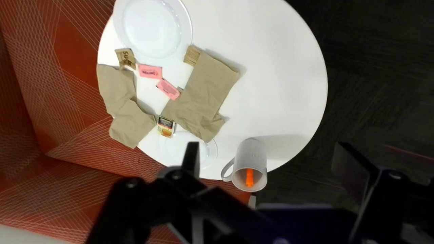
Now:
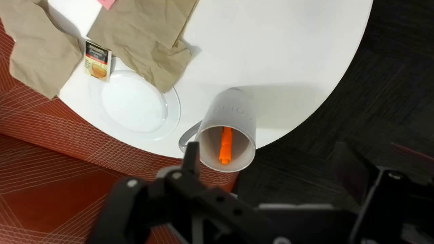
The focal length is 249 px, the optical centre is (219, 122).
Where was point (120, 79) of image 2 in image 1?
[179, 136]
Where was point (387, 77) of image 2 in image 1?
[372, 93]
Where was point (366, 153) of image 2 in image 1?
[364, 154]
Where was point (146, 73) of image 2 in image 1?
[196, 132]
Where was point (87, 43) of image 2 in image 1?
[160, 117]
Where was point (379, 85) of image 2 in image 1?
[367, 100]
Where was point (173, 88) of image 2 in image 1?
[213, 139]
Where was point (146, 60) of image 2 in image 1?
[196, 125]
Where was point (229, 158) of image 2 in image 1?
[252, 183]
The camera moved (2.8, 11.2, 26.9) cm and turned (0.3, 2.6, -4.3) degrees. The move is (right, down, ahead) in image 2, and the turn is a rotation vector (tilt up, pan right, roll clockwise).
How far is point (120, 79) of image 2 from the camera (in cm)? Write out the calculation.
Same point in image 1: (179, 136)
Lens distortion: small
With the camera's turn undone = (179, 136) rotated by (-0.3, -2.6, 4.3) degrees = (166, 134)
Parallax in y = 134 - 79 = 55 px
Pixels from centre = 134 - 122 = 12 px
Depth = (focal length * move down - pixels from centre * move ahead) / parallax = (249 * 11.2 - 12 * 26.9) / 55 = (2788.8 - 322.8) / 55 = 2466 / 55 = 44.8 cm
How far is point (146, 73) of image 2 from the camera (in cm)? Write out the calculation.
Same point in image 1: (196, 132)
Lens distortion: small
With the camera's turn undone = (196, 132) rotated by (-0.3, -2.6, 4.3) degrees = (184, 131)
Parallax in y = 131 - 73 = 58 px
Pixels from centre = 131 - 122 = 9 px
Depth = (focal length * move down - pixels from centre * move ahead) / parallax = (249 * 11.2 - 9 * 26.9) / 58 = (2788.8 - 242.1) / 58 = 2546.7 / 58 = 43.9 cm
